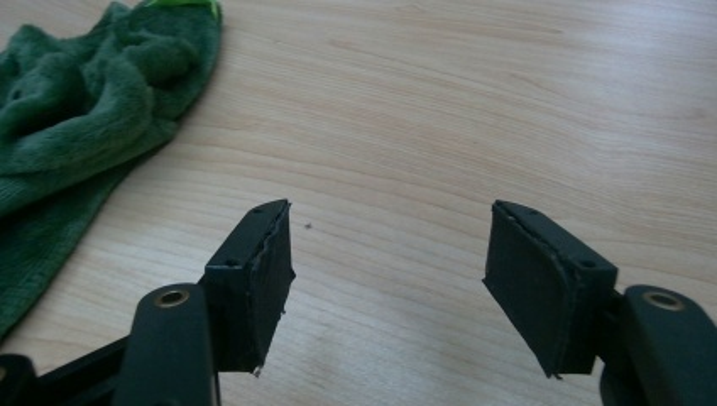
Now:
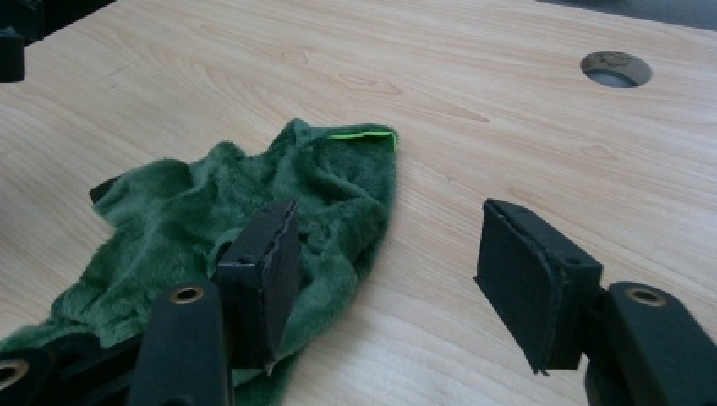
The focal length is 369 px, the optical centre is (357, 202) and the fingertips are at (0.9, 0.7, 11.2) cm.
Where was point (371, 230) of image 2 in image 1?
[174, 59]
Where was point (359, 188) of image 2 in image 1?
[172, 40]
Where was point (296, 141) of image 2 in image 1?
[112, 18]
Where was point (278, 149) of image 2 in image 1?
[97, 35]
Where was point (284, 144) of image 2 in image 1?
[105, 30]
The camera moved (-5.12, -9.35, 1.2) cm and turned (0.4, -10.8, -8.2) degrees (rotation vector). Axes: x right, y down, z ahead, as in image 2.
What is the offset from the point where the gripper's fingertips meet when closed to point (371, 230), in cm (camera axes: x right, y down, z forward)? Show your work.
In image 1: (174, 59)
Lens distortion: small
Corrected for the turn = (174, 59) rotated by (-0.4, 10.8, 8.2) degrees = (274, 53)
Parallax in y = 53 − 230 = -177 px
Pixels from centre = 53 − 202 = -149 px
Depth = (focal length × move down − pixels from centre × move ahead) ÷ parallax = (369 × (-9.35) − (-149) × 1.2) ÷ (-177) = (-3450.15 − (-178.8)) ÷ (-177) = -3271.35 ÷ (-177) = 18.5 cm
Right of the camera = (x − centre x) × depth ÷ focal length = (371 − 357) × 18.5 ÷ 369 = 0.7 cm
Down from the camera = (y − centre y) × depth ÷ focal length = (230 − 202) × 18.5 ÷ 369 = 1.4 cm
Offset = (right, down, depth) − fingertips = (0.7, 1.4, 18.5) − (0.9, 0.7, 11.2) = (-0.2, 0.7, 7.3) cm
Is that point where the fingertips would close? no
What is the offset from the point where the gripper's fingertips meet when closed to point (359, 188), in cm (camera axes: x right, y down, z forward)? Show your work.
In image 1: (172, 40)
Lens distortion: small
Corrected for the turn = (172, 40) rotated by (-0.4, 10.8, 8.2) degrees = (275, 35)
Parallax in y = 35 − 188 = -153 px
Pixels from centre = 35 − 202 = -167 px
Depth = (focal length × move down − pixels from centre × move ahead) ÷ parallax = (369 × (-9.35) − (-167) × 1.2) ÷ (-153) = (-3450.15 − (-200.4)) ÷ (-153) = -3249.75 ÷ (-153) = 21.2 cm
Right of the camera = (x − centre x) × depth ÷ focal length = (359 − 357) × 21.2 ÷ 369 = 0.1 cm
Down from the camera = (y − centre y) × depth ÷ focal length = (188 − 202) × 21.2 ÷ 369 = -0.8 cm
Offset = (right, down, depth) − fingertips = (0.1, -0.8, 21.2) − (0.9, 0.7, 11.2) = (-0.8, -1.5, 10.0) cm
Is that point where the fingertips would close? no
